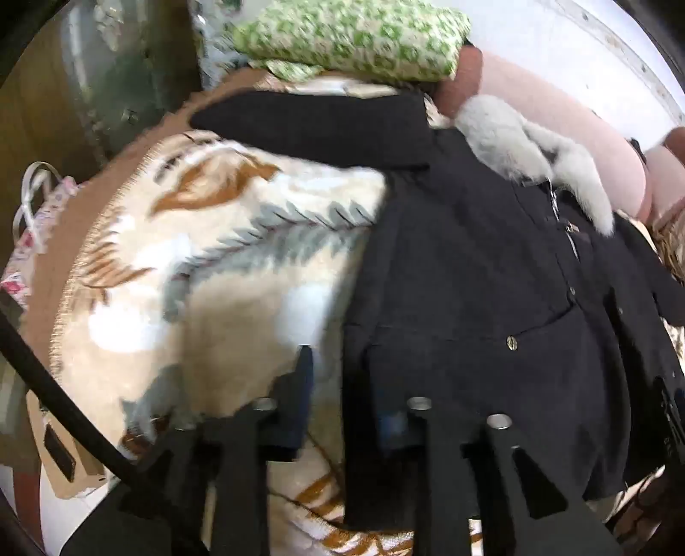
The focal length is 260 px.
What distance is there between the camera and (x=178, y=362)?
0.145 metres

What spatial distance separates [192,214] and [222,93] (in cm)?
41.2

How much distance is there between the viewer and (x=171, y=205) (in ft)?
0.730

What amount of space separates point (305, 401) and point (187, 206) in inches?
9.20

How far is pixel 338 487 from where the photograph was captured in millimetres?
118

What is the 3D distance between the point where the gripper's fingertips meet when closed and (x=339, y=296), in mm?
60

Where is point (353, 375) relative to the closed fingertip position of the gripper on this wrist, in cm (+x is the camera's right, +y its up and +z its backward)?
(0.7, -1.3, -0.3)

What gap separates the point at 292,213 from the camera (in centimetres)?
21.5

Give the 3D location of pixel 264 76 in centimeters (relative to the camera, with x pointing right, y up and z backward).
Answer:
(-18.2, 49.4, -45.9)

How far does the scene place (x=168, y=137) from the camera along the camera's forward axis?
1.009 feet

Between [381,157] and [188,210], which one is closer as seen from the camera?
[188,210]

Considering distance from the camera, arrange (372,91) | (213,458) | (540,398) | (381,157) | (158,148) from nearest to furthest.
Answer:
(213,458)
(540,398)
(381,157)
(158,148)
(372,91)

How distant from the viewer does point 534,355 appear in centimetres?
14.4

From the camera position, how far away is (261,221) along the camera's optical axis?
0.205m

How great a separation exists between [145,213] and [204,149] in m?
0.136

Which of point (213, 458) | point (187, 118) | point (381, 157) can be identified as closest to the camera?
point (213, 458)

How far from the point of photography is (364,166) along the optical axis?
0.841 feet

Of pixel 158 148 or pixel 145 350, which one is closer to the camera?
pixel 145 350

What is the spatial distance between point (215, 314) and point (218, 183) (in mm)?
146

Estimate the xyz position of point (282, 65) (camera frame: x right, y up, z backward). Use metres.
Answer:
(-0.138, 0.516, -0.445)

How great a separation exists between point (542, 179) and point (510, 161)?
7.7 centimetres

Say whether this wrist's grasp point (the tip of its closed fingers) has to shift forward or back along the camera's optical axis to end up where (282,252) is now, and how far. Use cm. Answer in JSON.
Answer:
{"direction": "forward", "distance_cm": 6.2}

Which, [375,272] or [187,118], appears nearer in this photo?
[375,272]

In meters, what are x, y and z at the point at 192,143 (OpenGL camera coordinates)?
(-0.217, 0.207, -0.299)

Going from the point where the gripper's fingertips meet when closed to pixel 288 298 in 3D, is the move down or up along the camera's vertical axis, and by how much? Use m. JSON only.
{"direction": "up", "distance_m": 0.026}

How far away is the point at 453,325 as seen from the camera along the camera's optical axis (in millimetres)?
154

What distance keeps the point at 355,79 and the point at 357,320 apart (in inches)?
22.88
